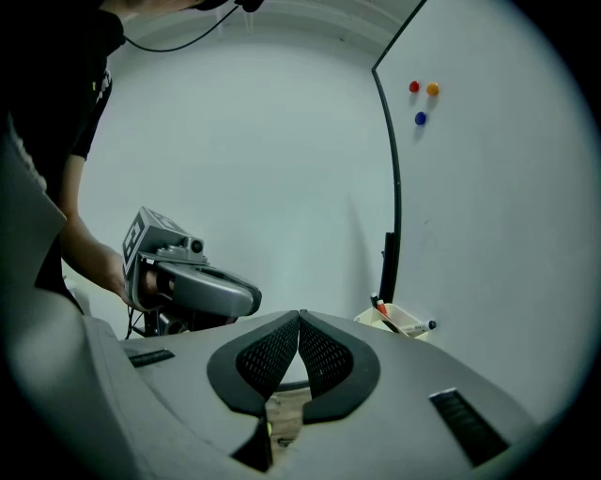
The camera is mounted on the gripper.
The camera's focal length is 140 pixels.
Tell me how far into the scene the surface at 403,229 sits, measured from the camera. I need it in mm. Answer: 268
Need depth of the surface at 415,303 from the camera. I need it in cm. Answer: 22
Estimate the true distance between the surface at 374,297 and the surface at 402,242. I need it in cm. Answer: 13
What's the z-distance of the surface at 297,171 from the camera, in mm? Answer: 700
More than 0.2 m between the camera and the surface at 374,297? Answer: Yes
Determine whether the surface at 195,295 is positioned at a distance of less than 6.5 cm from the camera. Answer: No
